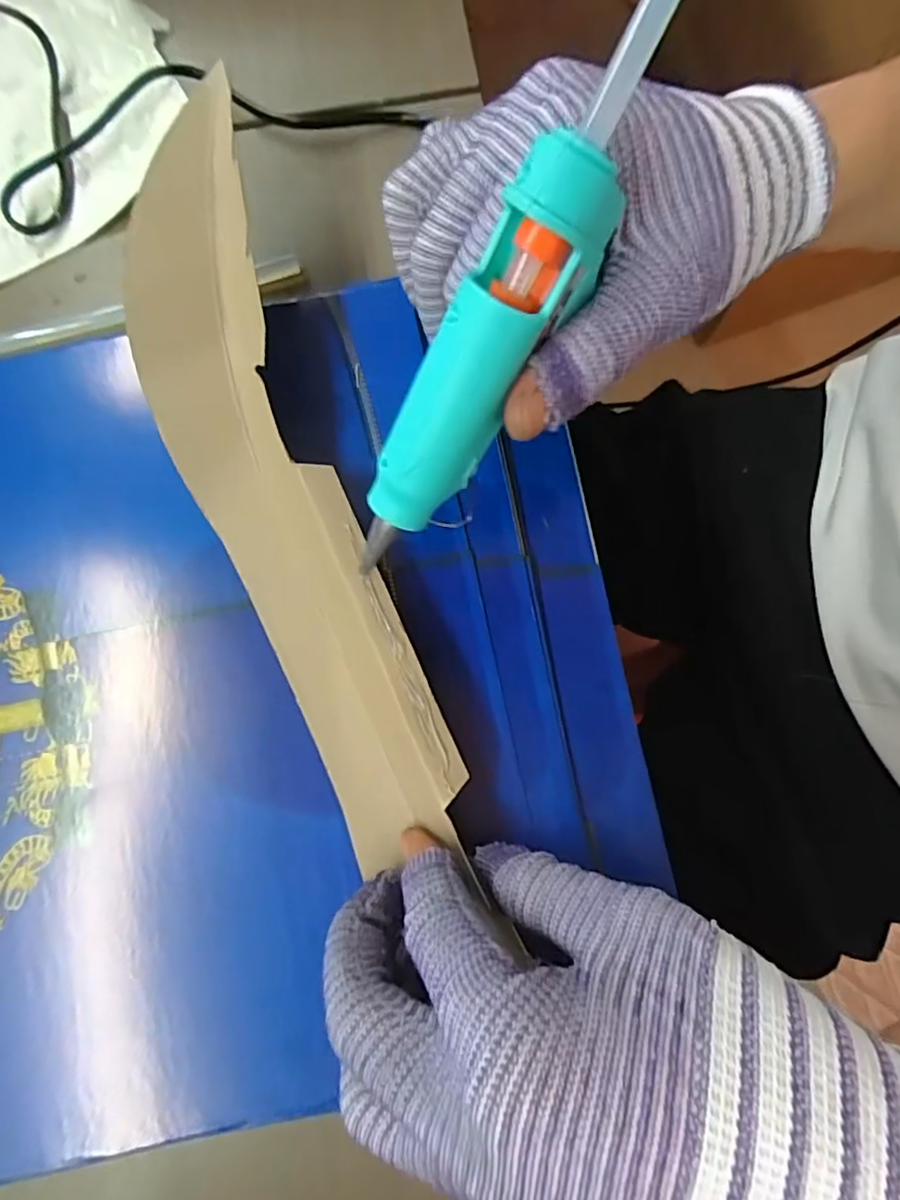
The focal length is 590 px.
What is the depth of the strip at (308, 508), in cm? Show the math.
Endpoints: (190, 92), (452, 847)
Real span ≈ 28.8 cm
Apparent span = √((452 - 190)² + (847 - 92)²) = 799 px
Depth = focal length · real span / apparent span = 590 · 28.8 / 799 = 21.3 cm
